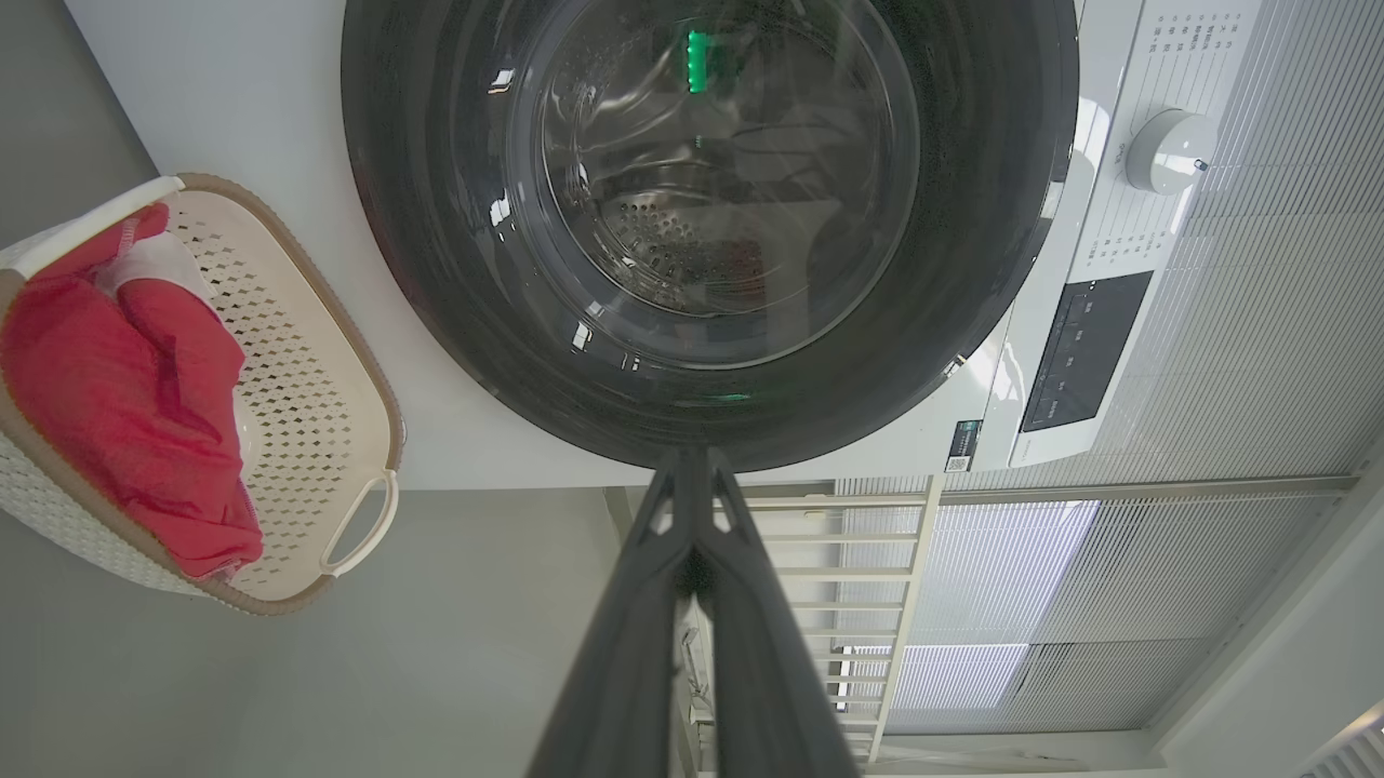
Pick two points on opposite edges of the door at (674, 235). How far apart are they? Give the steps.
True span ≈ 47.6 cm
Edges: (375, 235), (1039, 235)
Span in pixels = 1039 - 375 = 664 px
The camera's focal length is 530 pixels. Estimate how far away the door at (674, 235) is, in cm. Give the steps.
Distance from the camera = focal length · true span / span in pixels = 530 · 47.6 / 664 = 38.0 cm
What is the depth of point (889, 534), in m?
1.855
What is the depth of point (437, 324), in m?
0.428
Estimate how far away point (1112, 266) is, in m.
0.398
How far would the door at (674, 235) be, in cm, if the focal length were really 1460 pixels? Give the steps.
Distance from the camera = focal length · true span / span in pixels = 1460 · 47.6 / 664 = 104.7 cm
